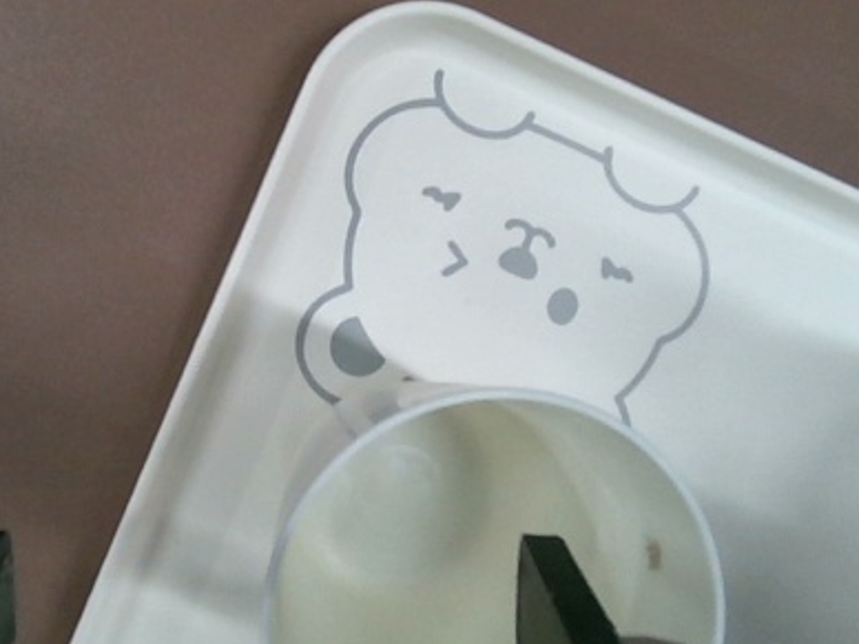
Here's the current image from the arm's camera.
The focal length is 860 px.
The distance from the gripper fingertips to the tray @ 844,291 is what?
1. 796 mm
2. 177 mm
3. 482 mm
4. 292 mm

2

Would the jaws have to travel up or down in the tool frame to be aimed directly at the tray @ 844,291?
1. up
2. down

1

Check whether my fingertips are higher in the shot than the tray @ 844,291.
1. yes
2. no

2

